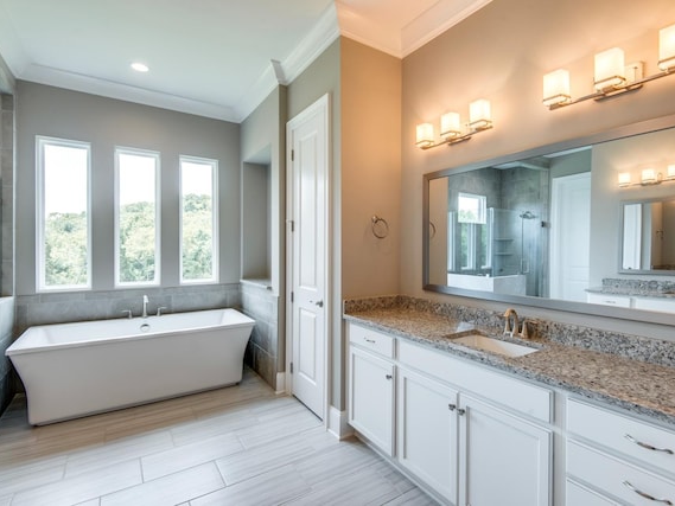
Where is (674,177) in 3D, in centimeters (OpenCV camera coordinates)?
(140, -31, 139)

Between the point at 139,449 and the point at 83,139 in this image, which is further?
the point at 83,139

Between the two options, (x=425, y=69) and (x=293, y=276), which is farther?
(x=293, y=276)

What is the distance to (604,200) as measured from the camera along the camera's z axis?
5.28ft

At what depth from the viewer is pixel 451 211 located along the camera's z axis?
240 cm

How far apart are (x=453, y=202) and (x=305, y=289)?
137 centimetres

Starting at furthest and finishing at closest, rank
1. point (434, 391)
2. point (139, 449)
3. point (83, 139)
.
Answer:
point (83, 139)
point (139, 449)
point (434, 391)

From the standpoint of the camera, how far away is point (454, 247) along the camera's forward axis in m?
2.38

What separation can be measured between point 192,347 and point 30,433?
119cm

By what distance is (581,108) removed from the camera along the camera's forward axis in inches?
65.8

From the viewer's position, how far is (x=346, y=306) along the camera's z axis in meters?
2.52

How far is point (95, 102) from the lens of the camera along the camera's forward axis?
3.66 m

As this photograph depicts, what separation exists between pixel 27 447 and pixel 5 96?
2900 millimetres

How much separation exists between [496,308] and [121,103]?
13.4ft

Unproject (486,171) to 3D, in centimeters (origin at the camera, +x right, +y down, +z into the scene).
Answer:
(93, -51, 214)

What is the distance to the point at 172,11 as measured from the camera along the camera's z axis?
8.19 feet

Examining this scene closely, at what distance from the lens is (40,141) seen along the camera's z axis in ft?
11.4

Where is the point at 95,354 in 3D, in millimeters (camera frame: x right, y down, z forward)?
(-1927, 816, 2911)

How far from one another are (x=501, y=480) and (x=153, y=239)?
387cm

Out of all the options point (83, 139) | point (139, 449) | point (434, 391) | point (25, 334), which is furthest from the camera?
point (83, 139)

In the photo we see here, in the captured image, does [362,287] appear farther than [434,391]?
Yes

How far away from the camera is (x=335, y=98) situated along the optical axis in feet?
8.35

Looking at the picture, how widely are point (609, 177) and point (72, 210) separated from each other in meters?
4.39
